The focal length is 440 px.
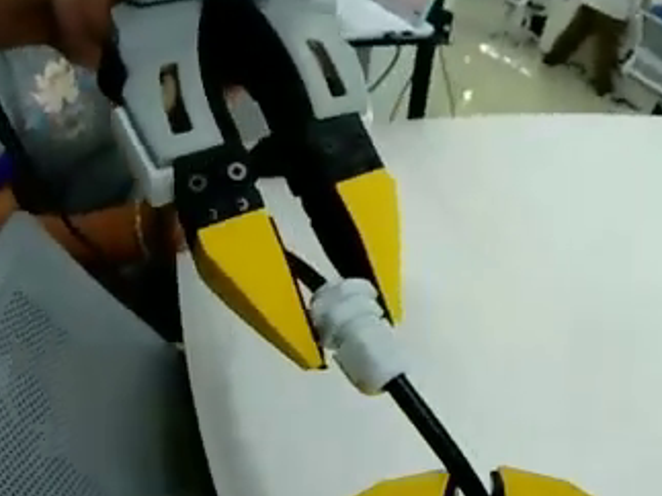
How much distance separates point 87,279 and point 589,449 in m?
0.408

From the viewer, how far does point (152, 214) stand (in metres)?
0.424

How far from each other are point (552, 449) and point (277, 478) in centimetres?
20.0

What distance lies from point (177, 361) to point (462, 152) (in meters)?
0.455

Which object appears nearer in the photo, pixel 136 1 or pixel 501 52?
pixel 136 1

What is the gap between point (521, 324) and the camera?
353mm

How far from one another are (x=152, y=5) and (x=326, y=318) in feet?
0.378

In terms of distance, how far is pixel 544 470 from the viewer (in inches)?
9.91

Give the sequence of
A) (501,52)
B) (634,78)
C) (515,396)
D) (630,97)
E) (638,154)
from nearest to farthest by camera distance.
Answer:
(515,396) → (638,154) → (634,78) → (630,97) → (501,52)

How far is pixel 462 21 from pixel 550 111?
221.4cm

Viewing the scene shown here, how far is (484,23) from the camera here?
391.1 centimetres

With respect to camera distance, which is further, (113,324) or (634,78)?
(634,78)

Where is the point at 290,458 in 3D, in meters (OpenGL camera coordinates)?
(-0.036, -0.143, -0.276)

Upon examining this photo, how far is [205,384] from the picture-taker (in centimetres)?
32.1

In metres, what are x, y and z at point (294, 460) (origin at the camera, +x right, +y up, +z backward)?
(-0.033, -0.144, -0.275)

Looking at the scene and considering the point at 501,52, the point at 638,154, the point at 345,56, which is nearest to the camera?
the point at 345,56

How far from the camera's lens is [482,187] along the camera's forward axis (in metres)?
0.515

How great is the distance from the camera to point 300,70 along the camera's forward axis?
140mm

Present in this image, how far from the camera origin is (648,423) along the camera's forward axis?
0.865ft

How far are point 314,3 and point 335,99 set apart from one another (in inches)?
1.72

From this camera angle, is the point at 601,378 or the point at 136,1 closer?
the point at 136,1

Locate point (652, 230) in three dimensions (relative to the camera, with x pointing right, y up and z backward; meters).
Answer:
(0.416, 0.027, -0.453)

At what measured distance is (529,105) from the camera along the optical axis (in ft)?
8.182
